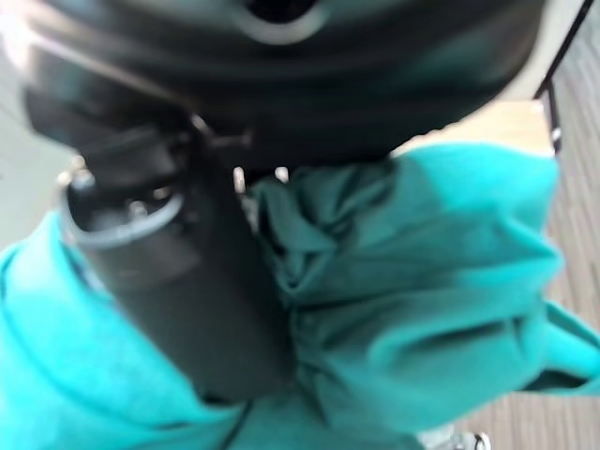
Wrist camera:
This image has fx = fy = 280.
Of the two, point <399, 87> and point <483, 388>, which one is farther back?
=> Point <483, 388> is deeper.
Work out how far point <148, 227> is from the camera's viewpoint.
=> About 2.4 in from the camera.
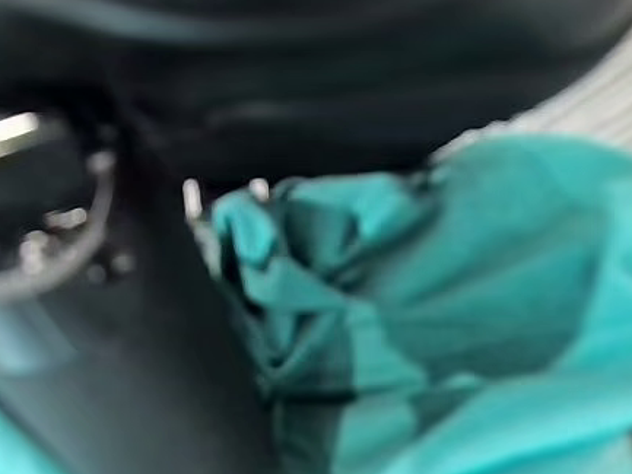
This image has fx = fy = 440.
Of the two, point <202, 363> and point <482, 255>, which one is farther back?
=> Point <482, 255> is deeper.
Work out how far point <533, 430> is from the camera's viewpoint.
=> About 3.4 in from the camera.
